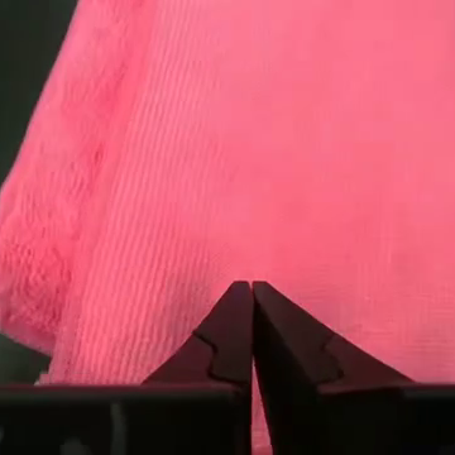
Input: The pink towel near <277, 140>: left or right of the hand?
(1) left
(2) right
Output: 2
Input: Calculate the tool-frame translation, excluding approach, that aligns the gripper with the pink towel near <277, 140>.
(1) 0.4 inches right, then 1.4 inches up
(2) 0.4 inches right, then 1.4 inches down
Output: 1
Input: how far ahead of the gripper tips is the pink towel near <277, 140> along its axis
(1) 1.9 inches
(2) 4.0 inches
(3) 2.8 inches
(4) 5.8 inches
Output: 1
